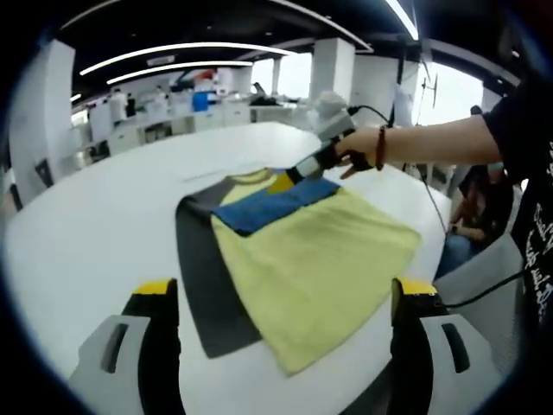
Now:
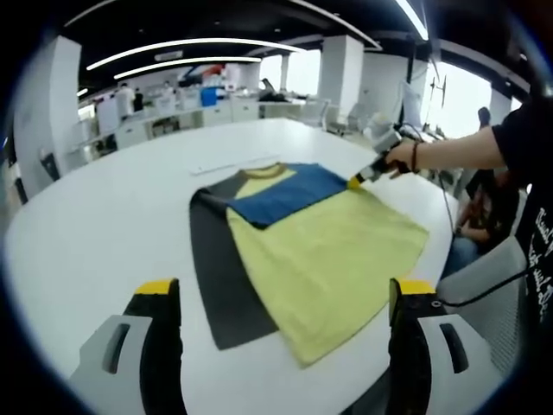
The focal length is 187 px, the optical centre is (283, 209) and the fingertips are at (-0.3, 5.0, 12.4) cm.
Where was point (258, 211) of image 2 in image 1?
[243, 218]
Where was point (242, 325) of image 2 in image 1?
[228, 333]
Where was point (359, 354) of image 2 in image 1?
[347, 362]
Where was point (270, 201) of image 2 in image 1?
[255, 207]
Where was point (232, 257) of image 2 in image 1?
[217, 265]
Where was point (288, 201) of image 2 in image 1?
[273, 207]
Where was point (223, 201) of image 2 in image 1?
[208, 208]
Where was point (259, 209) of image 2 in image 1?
[244, 216]
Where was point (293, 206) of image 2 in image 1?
[278, 212]
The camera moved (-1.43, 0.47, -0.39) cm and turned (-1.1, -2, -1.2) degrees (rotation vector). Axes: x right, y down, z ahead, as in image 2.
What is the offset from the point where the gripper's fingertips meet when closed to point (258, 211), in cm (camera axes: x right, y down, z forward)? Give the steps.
In image 1: (243, 218)
Lens distortion: small
With the camera's turn undone = (243, 218) rotated by (1.1, 2, 1.2) degrees = (250, 214)
Disparity in x = 250 − 258 = -8 px, too small to triangulate
Depth by eye ≈ 33.8 cm
Right of the camera = (x − centre x) × depth / focal length = (258 − 283) × 33.8 / 187 = -4.5 cm
Down from the camera = (y − centre y) × depth / focal length = (211 − 209) × 33.8 / 187 = 0.4 cm
Offset = (right, down, depth) − fingertips = (-4.5, 0.4, 33.8) − (-0.3, 5.0, 12.4) = (-4.2, -4.6, 21.4) cm
If I closed now, would that point be between the fingertips? no
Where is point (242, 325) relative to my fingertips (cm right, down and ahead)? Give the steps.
In image 1: (228, 333)
Lens distortion: too large to triangulate
Depth by eye ≈ 18.3 cm
Right of the camera ≈ -4.8 cm
Down from the camera ≈ 13.5 cm
Offset = (right, down, depth) − fingertips = (-4.8, 13.5, 18.3) − (-0.3, 5.0, 12.4) = (-4.5, 8.5, 5.9) cm
If I closed now, would that point be between the fingertips? no
